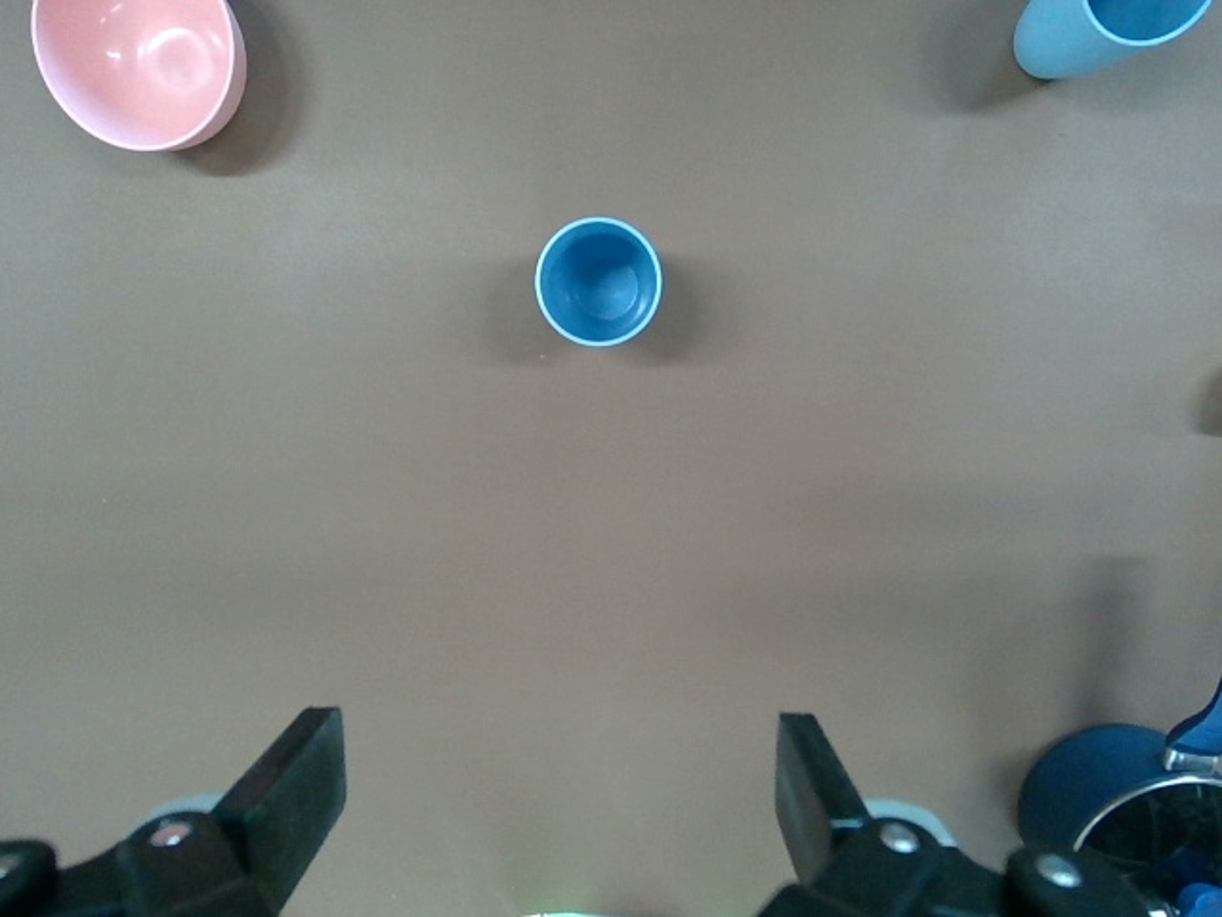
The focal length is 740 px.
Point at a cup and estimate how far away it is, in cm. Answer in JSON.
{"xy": [1062, 37], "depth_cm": 46.9}
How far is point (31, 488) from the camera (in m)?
0.611
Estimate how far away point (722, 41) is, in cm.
52.6
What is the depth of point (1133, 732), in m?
0.606
